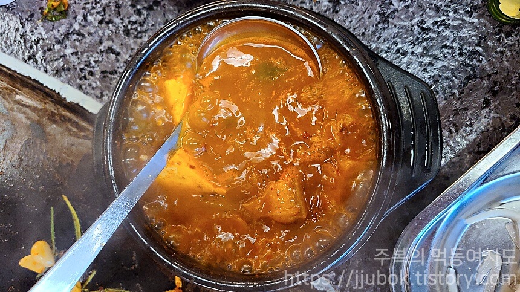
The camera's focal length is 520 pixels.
What's the camera's distance to the metal spoon at (256, 31)? I need it in cm.
Answer:
That's 27.4 centimeters.
Give me the depth of the pot handle at (413, 130). I need it in cm.
Answer:
The camera is 28.6 centimeters from the pot handle at (413, 130).
what depth is the tofu piece at (187, 176) at
I need it in cm.
Answer:
I'd say 27.0 centimeters.
What's the depth of the bubbling red stew in this frame? I need it in cm.
Answer:
Around 26.4 centimeters.
Depth check: is the spot at pixel (343, 165) in front of the spot at pixel (32, 127) from the camera's point of view? Answer yes or no.
Answer:
Yes.
If I'm looking through this camera, how far away is the spot at pixel (250, 214)? I need it in cm.
Answer:
Depth: 26.8 centimeters.
